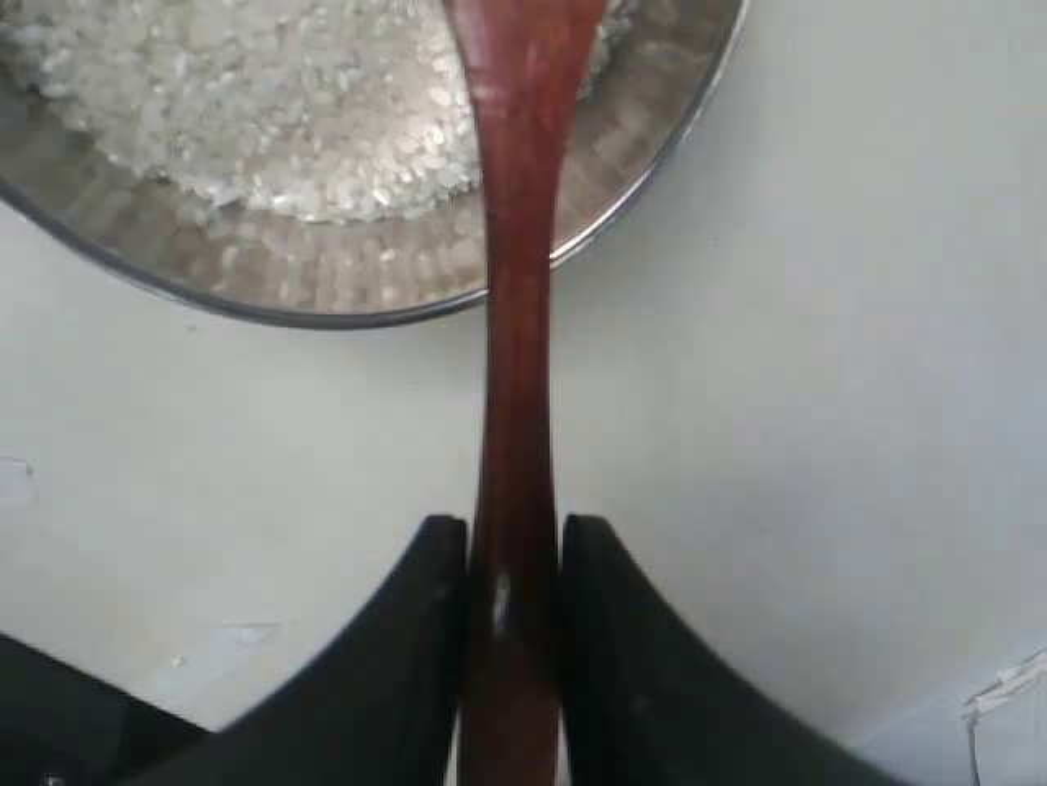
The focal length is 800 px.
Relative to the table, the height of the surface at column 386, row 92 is 4 centimeters.
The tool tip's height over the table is 13 centimeters.
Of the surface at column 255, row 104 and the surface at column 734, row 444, the surface at column 734, row 444 is lower.
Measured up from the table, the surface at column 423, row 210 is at 4 centimeters.
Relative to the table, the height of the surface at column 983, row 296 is 0 centimeters.
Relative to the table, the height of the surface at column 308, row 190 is 4 centimeters.
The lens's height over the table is 20 centimeters.
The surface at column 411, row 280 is 6 centimeters above the table.
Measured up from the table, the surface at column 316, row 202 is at 4 centimeters.
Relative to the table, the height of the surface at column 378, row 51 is 4 centimeters.
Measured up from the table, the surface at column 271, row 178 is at 4 centimeters.
